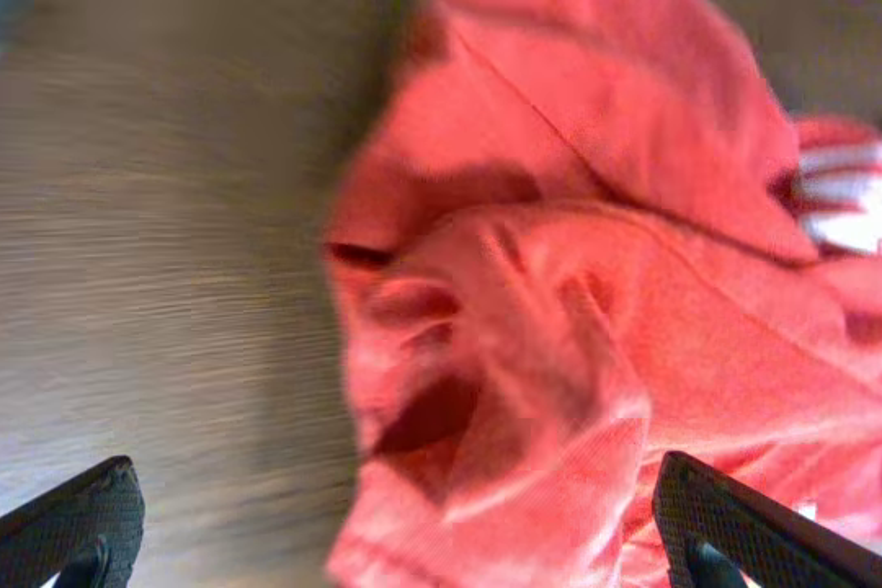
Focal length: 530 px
The gripper tips — how far from the red cloth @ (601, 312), in inches? Answer: 2.6 inches.
